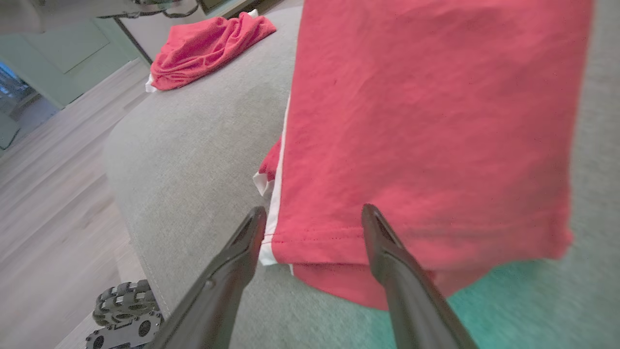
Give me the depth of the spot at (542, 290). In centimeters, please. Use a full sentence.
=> The distance from the camera to the spot at (542, 290) is 9.4 cm.
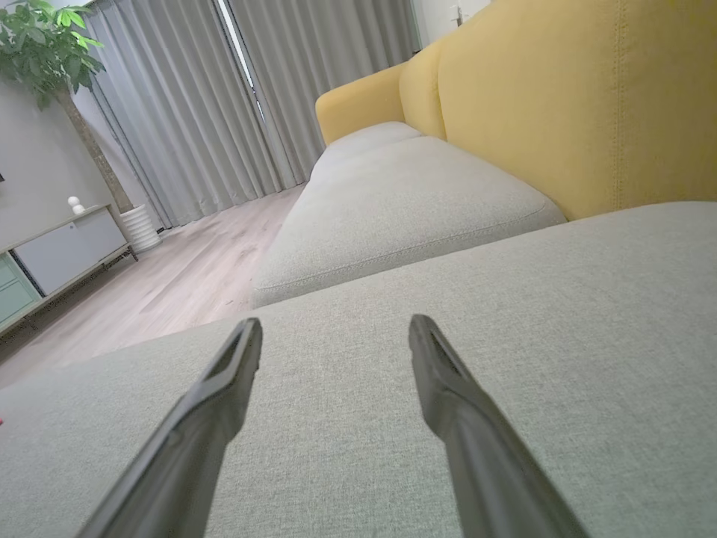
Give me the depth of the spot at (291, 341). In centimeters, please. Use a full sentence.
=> The distance from the camera to the spot at (291, 341) is 34.6 cm.
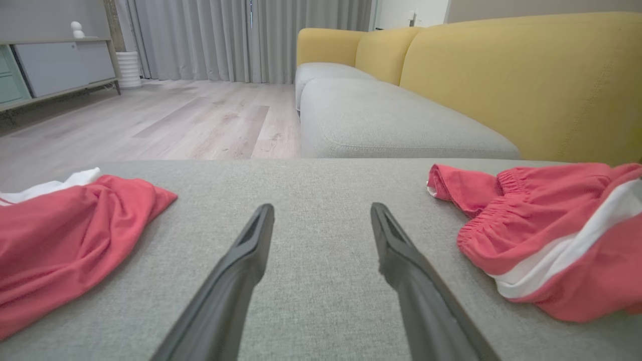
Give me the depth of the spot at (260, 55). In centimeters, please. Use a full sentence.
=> The distance from the camera to the spot at (260, 55) is 319.9 cm.
